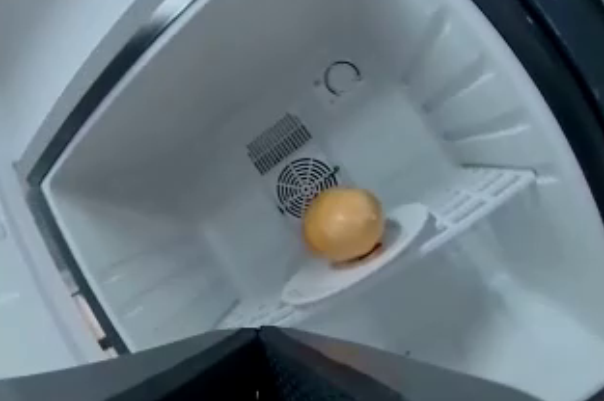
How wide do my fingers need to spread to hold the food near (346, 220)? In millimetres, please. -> 68 millimetres.
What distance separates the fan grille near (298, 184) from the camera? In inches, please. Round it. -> 15 inches.
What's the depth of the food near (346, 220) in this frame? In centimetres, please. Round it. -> 23 centimetres.
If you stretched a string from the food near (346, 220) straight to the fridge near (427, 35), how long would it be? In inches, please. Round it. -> 6 inches.
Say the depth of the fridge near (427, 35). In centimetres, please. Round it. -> 20 centimetres.
